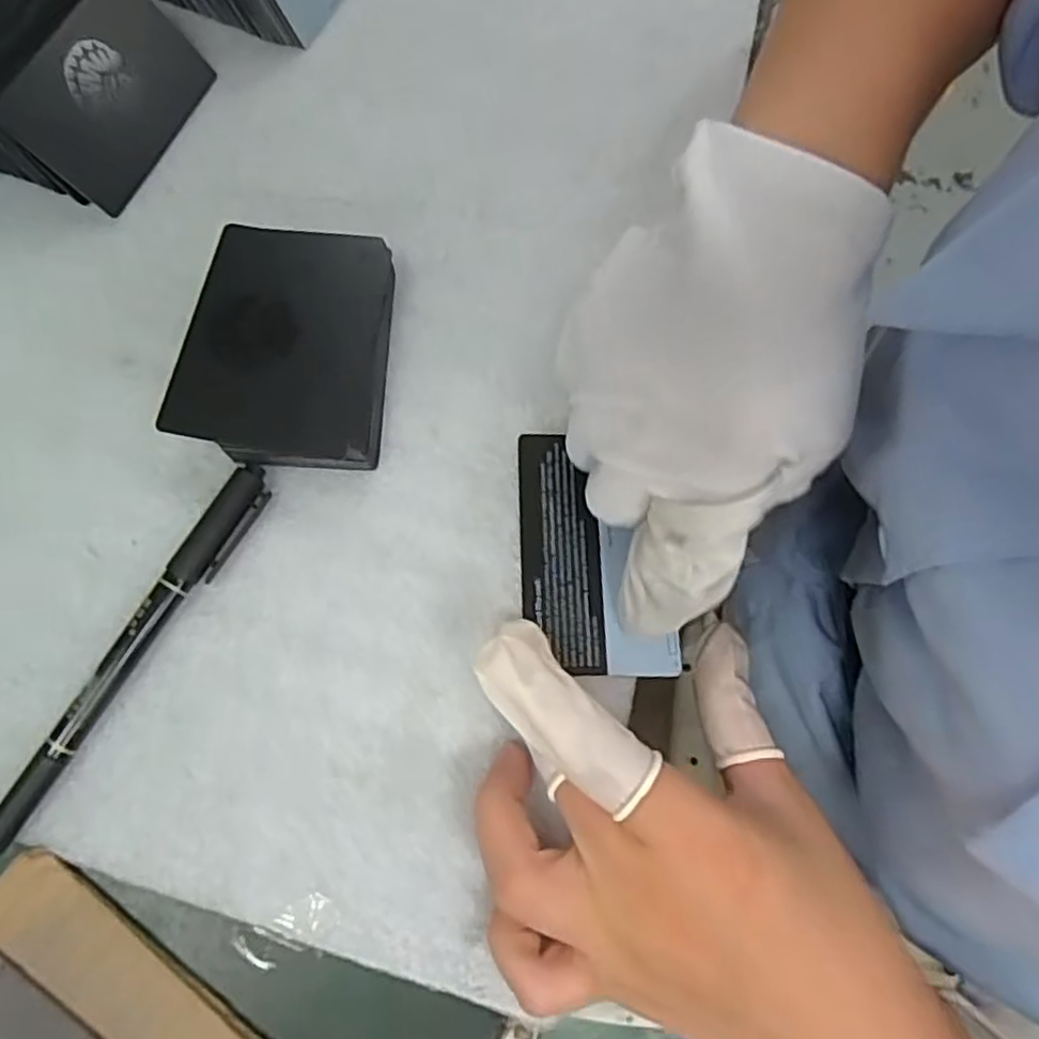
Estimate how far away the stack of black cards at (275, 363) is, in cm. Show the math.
Endpoints: (275, 229), (275, 466)
Physical size ~ 8.7 cm
Apparent size = 466 - 229 = 237 px
Focal length ~ 710 px
Distance = focal length * physical size / apparent size = 710 * 8.7 / 237 = 26.1 cm
